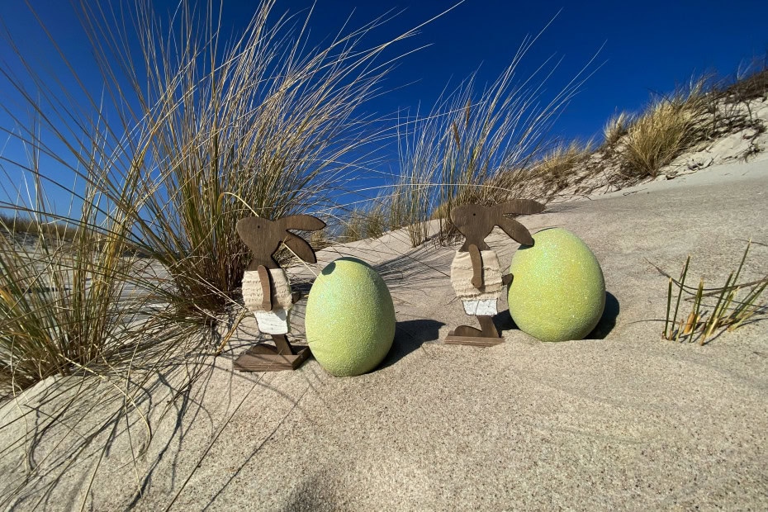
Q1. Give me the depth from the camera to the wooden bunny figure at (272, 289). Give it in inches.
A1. Close to 18.0 inches.

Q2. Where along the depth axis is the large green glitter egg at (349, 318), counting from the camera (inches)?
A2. That's 16.6 inches.

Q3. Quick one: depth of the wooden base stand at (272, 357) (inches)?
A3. I'd say 18.5 inches.

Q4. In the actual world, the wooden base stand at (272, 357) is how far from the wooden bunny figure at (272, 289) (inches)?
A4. 3.0 inches or so.

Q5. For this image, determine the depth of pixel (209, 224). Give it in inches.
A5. Somewhere near 22.6 inches.

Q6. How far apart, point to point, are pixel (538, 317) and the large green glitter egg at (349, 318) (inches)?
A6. ~7.4 inches

